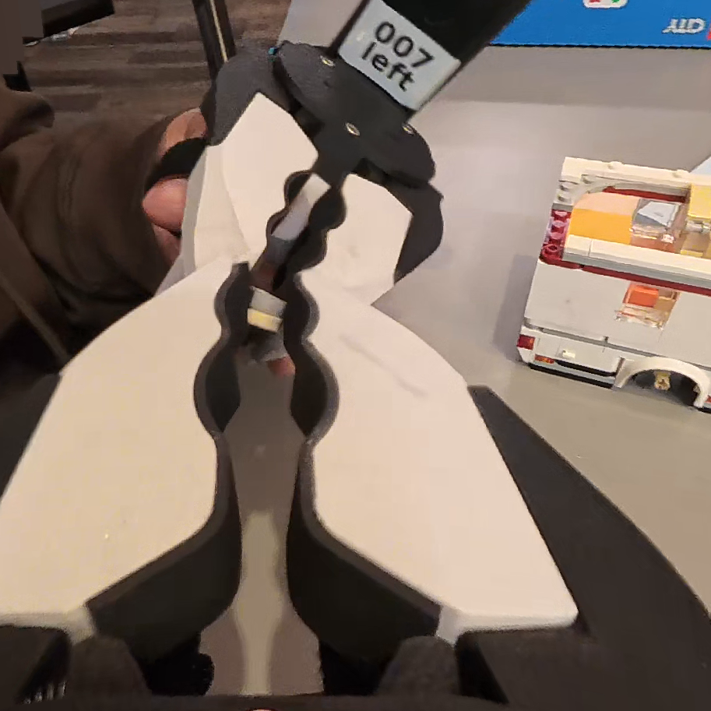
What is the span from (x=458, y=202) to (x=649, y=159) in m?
0.125

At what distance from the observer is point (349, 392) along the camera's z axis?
0.308 ft

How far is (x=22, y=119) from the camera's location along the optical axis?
36.2 centimetres

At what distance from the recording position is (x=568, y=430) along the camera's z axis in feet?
0.883

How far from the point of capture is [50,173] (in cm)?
31.7

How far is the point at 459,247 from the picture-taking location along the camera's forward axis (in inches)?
13.82

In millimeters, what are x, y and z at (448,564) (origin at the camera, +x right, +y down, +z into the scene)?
(10, 22, 72)

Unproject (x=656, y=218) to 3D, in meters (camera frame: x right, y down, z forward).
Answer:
(0.125, -0.060, 0.283)

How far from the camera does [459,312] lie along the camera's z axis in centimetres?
31.5

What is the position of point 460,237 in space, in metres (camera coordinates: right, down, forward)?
(0.056, -0.068, 0.356)

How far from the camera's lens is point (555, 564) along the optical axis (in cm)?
7.4

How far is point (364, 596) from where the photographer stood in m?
0.071

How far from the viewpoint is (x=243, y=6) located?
292.3 cm
